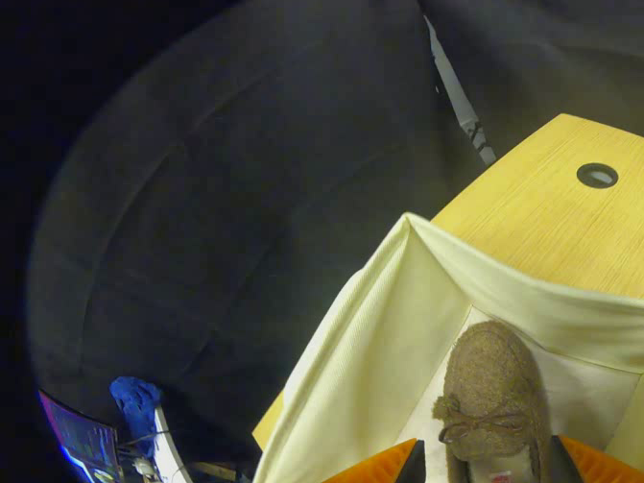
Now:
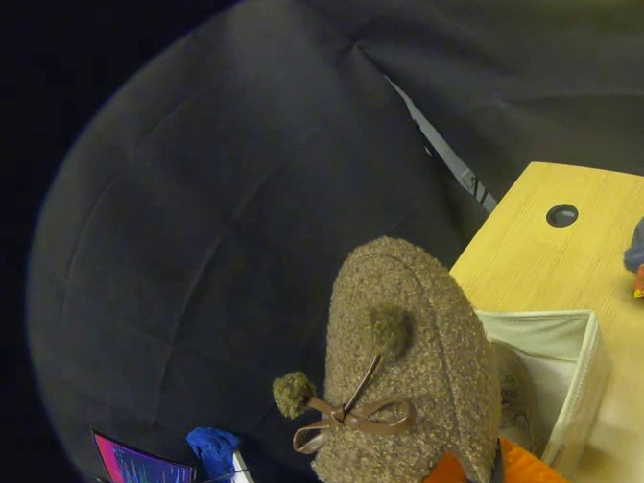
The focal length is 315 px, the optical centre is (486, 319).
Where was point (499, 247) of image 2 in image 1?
[511, 197]
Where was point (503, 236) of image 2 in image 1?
[517, 185]
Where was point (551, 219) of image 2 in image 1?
[582, 177]
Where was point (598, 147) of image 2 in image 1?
out of view
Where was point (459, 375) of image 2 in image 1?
moved
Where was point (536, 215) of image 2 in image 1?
[564, 169]
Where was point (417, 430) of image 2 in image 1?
moved
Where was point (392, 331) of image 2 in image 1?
moved
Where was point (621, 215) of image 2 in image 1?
out of view
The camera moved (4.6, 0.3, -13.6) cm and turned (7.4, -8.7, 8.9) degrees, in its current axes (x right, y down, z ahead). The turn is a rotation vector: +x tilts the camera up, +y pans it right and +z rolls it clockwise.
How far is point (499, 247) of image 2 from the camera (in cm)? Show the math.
Match in image 1: (511, 197)
Lens distortion: too large to triangulate
Depth: about 54.9 cm
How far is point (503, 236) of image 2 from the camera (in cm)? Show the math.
Match in image 1: (517, 185)
Lens distortion: too large to triangulate
Depth: about 55.8 cm
